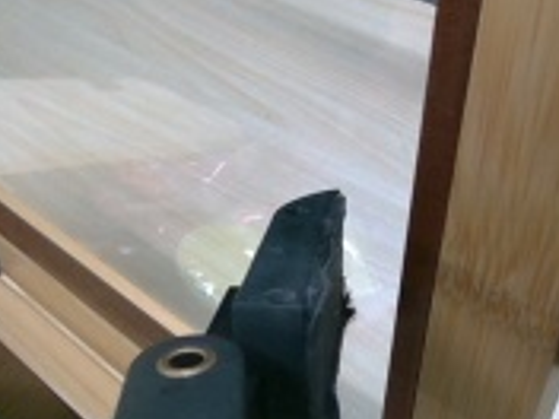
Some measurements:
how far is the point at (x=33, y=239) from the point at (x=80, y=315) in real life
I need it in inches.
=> The distance is about 1.4 in.
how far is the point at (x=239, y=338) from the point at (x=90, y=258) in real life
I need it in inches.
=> The distance is about 5.9 in.
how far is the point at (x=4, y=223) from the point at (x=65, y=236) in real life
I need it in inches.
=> The distance is about 0.8 in.
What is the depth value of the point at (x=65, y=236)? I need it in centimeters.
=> The camera is 22.3 cm from the point at (x=65, y=236).
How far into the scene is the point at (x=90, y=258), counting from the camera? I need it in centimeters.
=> 21.6 cm from the camera.
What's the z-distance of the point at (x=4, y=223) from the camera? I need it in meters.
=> Somewhere near 0.227 m.
